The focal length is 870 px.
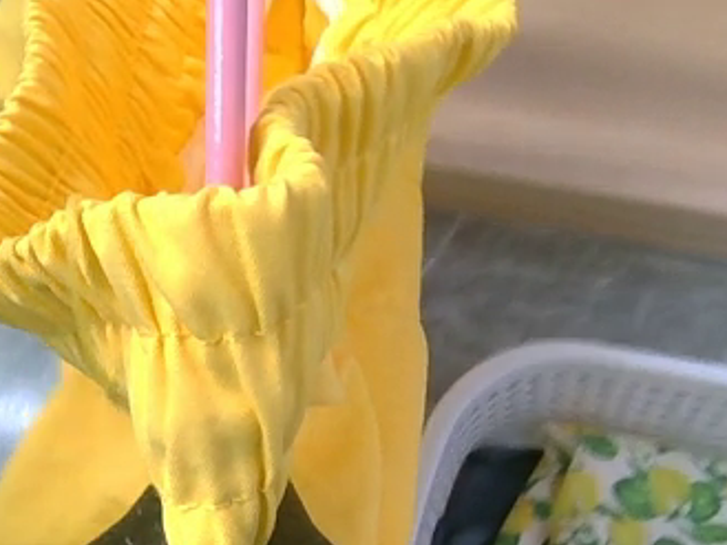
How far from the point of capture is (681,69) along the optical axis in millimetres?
598

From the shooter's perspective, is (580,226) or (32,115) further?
(580,226)

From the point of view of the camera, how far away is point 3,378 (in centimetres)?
52.8

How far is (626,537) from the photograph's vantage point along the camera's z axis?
436mm

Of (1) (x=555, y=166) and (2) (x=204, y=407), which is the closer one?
(2) (x=204, y=407)

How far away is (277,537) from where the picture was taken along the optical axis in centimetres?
9.6

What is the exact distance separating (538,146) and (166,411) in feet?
1.687

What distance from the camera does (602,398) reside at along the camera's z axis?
45.1cm

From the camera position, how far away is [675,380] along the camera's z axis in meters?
0.432

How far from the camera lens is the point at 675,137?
1.898 feet

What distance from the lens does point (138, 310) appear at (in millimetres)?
89

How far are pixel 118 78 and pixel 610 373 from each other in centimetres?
34.3

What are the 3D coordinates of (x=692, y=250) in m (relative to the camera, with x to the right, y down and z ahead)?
(0.194, -0.012, 0.547)

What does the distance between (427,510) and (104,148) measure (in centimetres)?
31.5

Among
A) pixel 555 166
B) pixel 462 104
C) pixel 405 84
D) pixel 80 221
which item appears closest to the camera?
pixel 80 221

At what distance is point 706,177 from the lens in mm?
567

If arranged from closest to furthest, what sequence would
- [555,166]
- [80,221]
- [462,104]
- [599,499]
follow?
[80,221] < [599,499] < [555,166] < [462,104]

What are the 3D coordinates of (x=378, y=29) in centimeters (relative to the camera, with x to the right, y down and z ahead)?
(0.2, -3.8, 14.1)

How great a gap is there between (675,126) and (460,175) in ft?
0.501

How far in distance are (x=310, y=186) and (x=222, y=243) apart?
0.036 ft

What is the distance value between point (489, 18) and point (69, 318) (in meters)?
0.069

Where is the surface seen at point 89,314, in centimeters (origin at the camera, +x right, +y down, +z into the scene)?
(-3.0, 0.5, 9.4)

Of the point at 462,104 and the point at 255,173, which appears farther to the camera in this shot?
the point at 462,104
